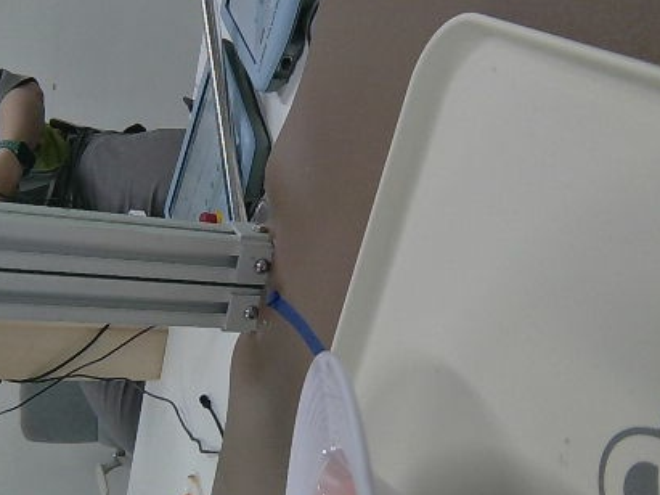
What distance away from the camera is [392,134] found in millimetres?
331

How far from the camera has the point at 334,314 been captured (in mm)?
366

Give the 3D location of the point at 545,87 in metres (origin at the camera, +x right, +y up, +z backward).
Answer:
(0.069, 0.051, -0.241)

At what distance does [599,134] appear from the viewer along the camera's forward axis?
219 millimetres

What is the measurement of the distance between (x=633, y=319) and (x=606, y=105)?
62 millimetres

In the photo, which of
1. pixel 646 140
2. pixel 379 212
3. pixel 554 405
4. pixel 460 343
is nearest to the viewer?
pixel 646 140

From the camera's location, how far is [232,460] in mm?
484

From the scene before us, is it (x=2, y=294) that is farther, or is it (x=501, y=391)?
(x=2, y=294)

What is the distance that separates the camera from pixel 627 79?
20.9cm

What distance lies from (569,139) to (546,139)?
0.011m

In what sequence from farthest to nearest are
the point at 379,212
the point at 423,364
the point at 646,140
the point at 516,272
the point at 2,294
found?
the point at 2,294 > the point at 379,212 > the point at 423,364 > the point at 516,272 > the point at 646,140

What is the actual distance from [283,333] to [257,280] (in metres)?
0.046

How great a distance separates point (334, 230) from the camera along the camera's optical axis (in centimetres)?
37.4

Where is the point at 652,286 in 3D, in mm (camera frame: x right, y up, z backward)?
(85, -10, -197)

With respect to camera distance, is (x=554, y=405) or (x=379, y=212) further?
(x=379, y=212)

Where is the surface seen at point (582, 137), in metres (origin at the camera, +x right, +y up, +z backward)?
(0.075, 0.033, -0.224)

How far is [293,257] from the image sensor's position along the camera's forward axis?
0.417 meters

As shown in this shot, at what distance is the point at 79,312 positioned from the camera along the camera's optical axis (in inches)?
16.87

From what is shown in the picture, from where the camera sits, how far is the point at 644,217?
20.1 centimetres

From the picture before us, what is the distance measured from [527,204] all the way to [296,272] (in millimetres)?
191

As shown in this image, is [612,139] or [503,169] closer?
[612,139]

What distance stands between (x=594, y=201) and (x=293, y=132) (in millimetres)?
246

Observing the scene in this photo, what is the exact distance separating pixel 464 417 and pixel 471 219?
7.1cm
